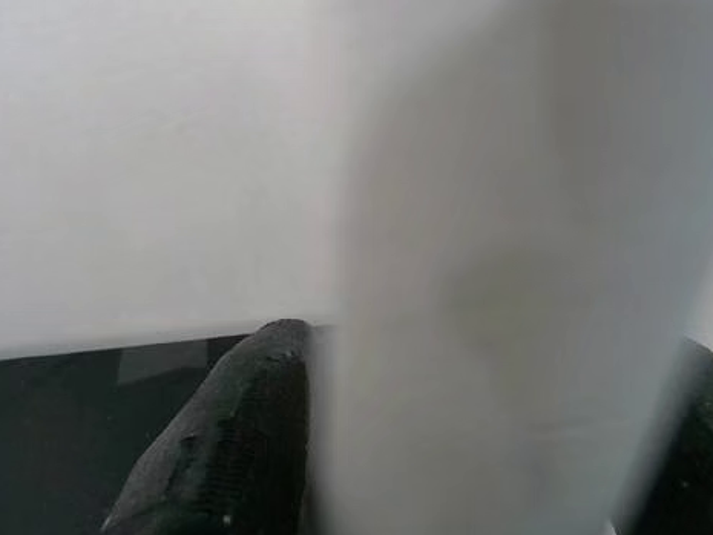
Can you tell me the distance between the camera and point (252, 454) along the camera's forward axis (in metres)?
0.069

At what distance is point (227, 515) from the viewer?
2.46 inches

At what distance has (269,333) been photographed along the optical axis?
9.9cm

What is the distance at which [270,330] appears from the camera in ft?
0.331

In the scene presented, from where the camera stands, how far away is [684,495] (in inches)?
2.64
